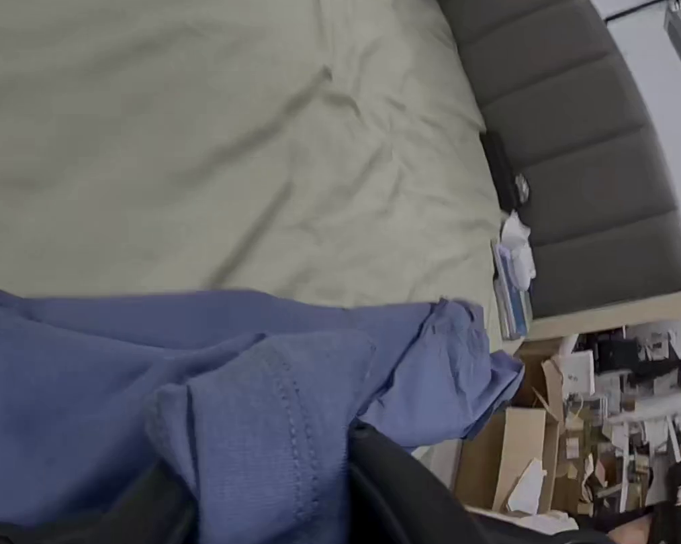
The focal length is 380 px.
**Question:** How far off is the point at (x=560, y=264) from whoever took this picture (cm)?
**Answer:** about 66.9 cm

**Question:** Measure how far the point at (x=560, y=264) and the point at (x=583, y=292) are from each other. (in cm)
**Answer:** about 7.0 cm

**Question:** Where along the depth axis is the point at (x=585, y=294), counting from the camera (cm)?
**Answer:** about 64.1 cm

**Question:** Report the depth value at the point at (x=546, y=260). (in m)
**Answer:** about 0.685 m

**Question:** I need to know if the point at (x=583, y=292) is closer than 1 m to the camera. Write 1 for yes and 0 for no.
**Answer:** 1

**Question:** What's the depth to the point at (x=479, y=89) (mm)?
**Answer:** about 716 mm

